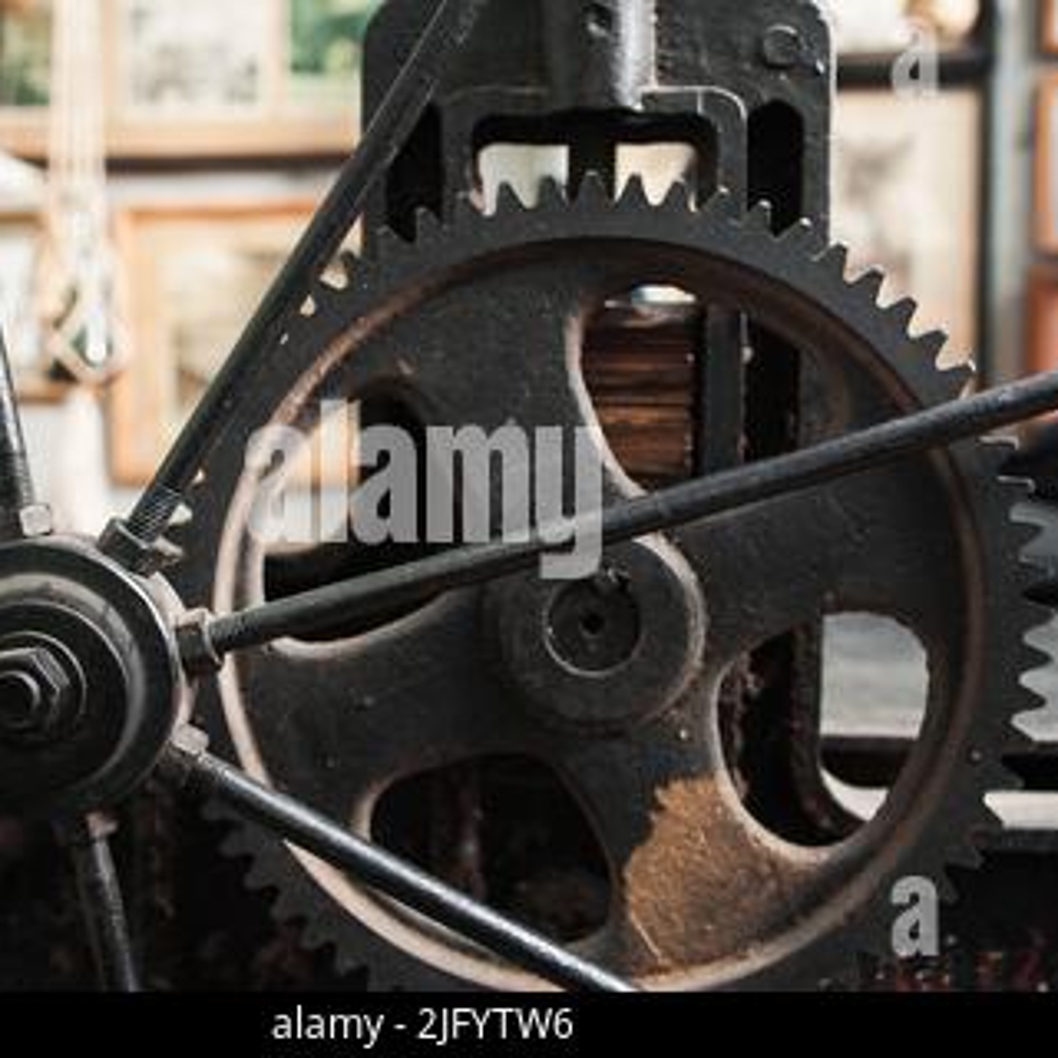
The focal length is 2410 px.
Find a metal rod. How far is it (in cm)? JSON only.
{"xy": [395, 877], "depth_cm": 106.1}
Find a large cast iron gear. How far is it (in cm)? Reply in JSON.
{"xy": [682, 603], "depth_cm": 114.0}
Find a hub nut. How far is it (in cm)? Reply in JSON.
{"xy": [28, 695], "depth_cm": 104.5}
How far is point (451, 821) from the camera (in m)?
1.257
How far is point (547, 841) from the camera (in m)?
1.273
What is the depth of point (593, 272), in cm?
115.1
